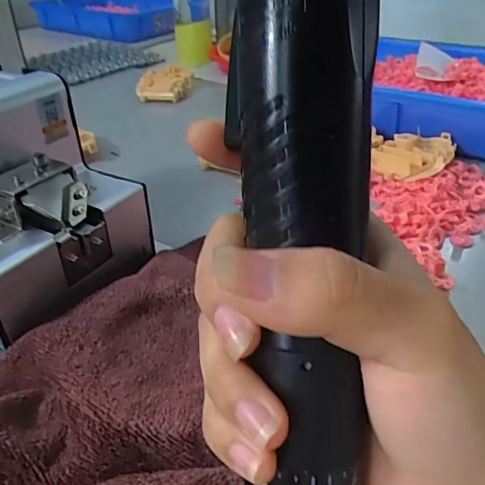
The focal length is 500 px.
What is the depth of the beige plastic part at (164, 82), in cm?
74.1
